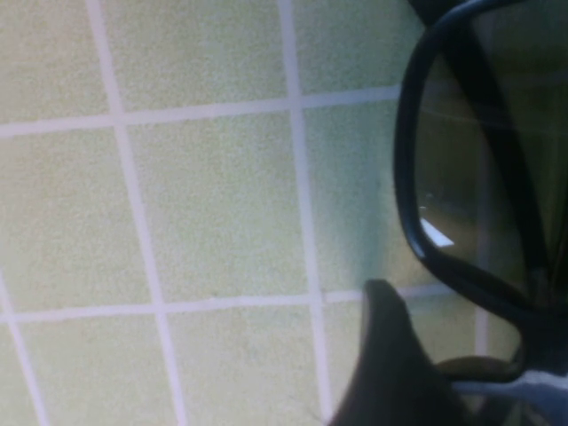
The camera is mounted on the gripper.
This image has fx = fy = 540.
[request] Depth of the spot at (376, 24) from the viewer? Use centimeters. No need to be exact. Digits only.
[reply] 12
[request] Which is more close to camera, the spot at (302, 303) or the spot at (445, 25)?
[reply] spot at (445, 25)
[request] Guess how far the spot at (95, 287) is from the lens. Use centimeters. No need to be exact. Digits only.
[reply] 14
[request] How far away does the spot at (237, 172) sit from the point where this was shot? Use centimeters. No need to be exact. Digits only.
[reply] 13
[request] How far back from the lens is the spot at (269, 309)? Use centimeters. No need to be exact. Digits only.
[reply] 14
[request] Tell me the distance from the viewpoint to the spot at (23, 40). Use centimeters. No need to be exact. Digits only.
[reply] 12
